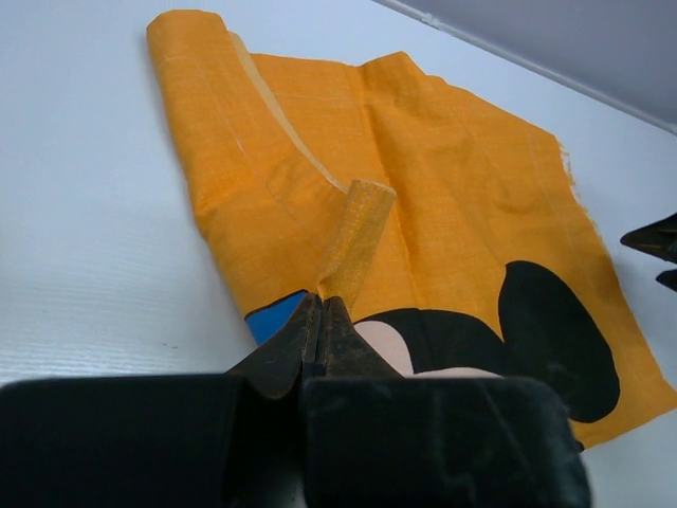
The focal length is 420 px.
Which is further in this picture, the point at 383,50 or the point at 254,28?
the point at 383,50

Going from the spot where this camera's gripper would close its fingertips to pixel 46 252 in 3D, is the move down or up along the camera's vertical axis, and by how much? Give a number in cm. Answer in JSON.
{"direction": "up", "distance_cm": 2.1}

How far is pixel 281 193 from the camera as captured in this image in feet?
1.069

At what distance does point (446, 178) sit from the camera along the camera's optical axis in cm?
40.3

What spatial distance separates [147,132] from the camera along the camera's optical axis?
1.063 ft

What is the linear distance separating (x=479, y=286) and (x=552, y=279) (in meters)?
0.117

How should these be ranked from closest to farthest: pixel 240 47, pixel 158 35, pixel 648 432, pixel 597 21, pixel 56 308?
pixel 56 308, pixel 158 35, pixel 240 47, pixel 648 432, pixel 597 21

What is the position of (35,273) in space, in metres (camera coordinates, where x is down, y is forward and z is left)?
(0.008, 0.251, 0.188)

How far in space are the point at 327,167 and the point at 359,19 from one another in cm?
27.0

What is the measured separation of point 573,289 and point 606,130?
362 millimetres

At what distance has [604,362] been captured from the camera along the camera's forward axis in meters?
0.418

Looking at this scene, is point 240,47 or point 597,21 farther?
point 597,21

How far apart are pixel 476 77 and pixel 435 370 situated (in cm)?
42.2

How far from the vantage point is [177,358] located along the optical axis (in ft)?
0.868

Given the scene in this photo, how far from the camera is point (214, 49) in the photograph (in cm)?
35.8

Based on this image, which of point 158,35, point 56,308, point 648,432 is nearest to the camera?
point 56,308

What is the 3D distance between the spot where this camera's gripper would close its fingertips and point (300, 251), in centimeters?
15.4

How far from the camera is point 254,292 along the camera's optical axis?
11.07 inches

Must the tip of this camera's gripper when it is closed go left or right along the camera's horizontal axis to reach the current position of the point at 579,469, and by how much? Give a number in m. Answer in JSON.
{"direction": "right", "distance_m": 0.024}

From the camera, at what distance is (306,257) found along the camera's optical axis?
0.978ft

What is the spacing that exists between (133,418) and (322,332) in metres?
0.076

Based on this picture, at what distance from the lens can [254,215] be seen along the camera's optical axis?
0.308 metres

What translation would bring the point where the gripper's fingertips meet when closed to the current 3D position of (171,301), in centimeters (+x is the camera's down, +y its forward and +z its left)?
(1.1, 12.8, 10.8)

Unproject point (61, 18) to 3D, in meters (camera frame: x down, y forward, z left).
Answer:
(-0.199, 0.338, 0.231)

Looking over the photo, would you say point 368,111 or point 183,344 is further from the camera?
point 368,111

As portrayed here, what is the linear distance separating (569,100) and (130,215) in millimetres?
659

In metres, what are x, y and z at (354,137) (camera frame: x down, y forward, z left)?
(-0.114, 0.385, -0.012)
